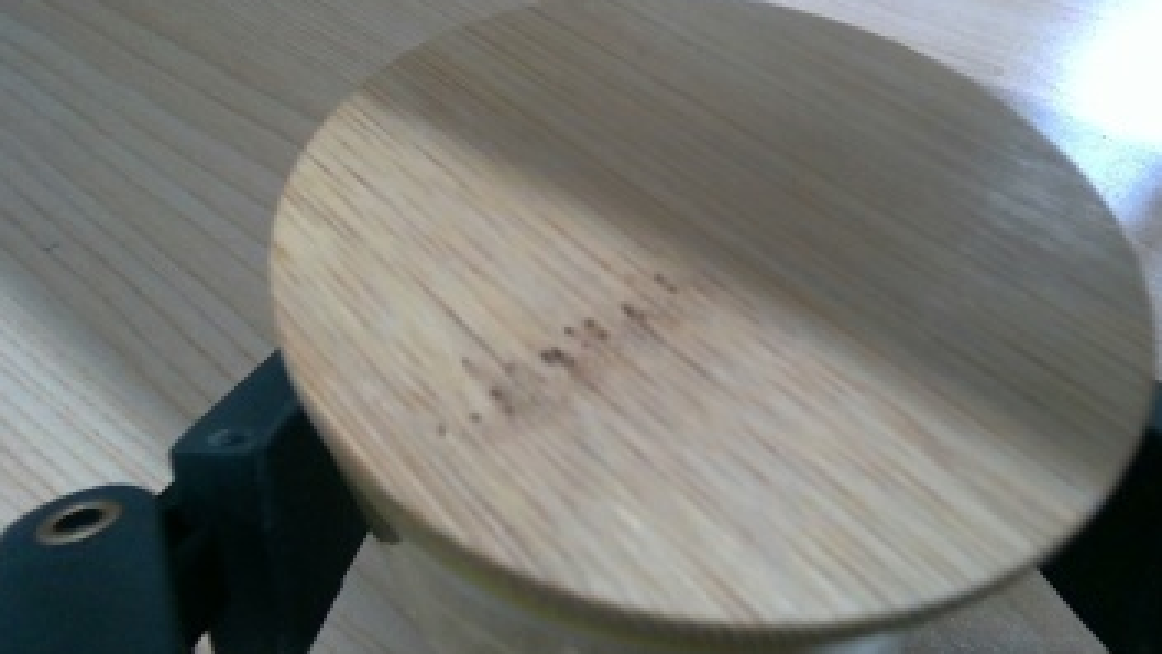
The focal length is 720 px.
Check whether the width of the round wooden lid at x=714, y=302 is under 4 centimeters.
nope
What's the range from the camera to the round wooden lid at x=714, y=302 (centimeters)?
about 5.1 centimeters
